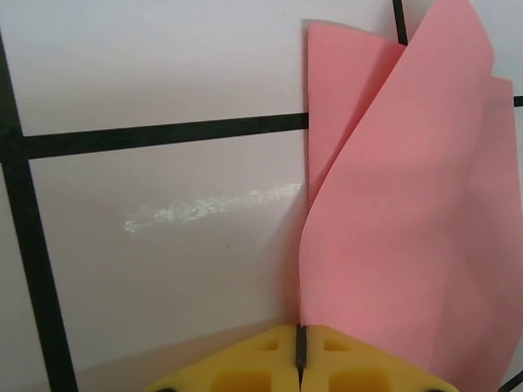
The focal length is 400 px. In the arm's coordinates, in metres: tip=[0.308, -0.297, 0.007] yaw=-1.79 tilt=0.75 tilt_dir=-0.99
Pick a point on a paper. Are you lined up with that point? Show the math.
Paper: at (418, 217)
Going straight down, the gripper lands at: (295, 342)
Error right in the image ≈ 0.036 m
Error up in the image ≈ 0.030 m
Image right, in the arm's axes = (cos(yaw), sin(yaw)) = (cos(-1.79), sin(-1.79)) = (-0.217, -0.976)
Image up, in the arm's axes = (-sin(yaw), cos(yaw)) = (0.976, -0.217)
Move = error right * image right + error up * image up = 0.036 * (-0.217, -0.976) + 0.030 * (0.976, -0.217) = (0.021, -0.042) m
Target = tip + move = (0.308, -0.297) + (0.021, -0.042) = (0.329, -0.339) m
Distance to move = sqrt(0.021^2 + (-0.042)^2) = 0.047 m
Lined up (within 0.02 m)? 0.047 >= 0.02, so no
